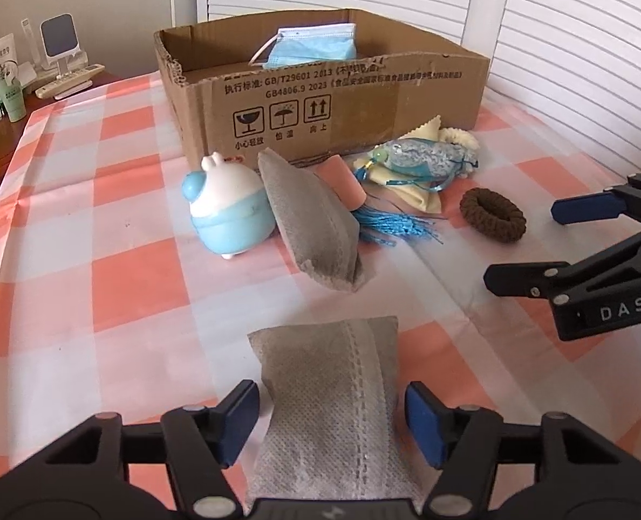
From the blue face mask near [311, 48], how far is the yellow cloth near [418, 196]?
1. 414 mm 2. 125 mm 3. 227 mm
3

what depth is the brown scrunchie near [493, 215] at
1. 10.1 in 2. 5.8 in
1

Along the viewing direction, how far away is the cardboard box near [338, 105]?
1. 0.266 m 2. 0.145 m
1

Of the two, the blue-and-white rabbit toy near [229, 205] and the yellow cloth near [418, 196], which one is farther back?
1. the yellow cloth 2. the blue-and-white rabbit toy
1

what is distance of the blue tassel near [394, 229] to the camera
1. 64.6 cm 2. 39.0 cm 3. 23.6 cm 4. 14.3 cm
3

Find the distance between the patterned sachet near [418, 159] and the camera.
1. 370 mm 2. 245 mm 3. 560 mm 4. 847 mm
2

